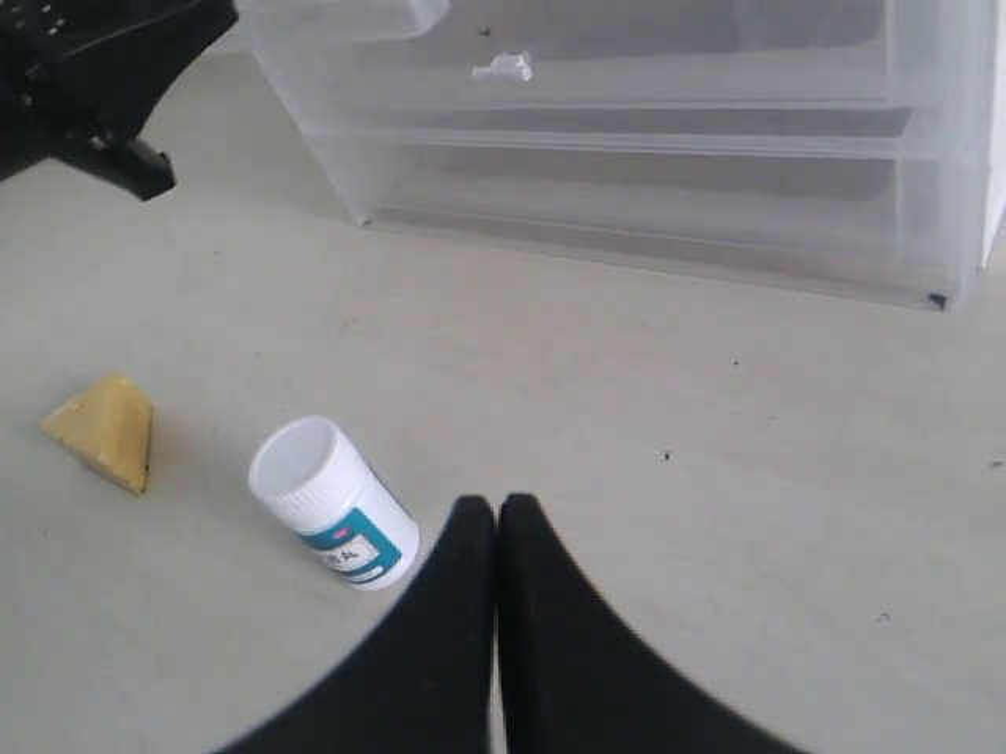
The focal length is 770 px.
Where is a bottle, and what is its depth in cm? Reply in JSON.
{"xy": [334, 503], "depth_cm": 26.0}
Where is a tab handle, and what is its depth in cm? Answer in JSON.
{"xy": [503, 68], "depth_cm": 34.5}
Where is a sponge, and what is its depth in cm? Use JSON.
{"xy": [104, 428], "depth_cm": 40.7}
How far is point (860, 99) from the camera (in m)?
0.27
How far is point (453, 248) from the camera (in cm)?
46.2
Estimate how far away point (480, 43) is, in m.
0.35
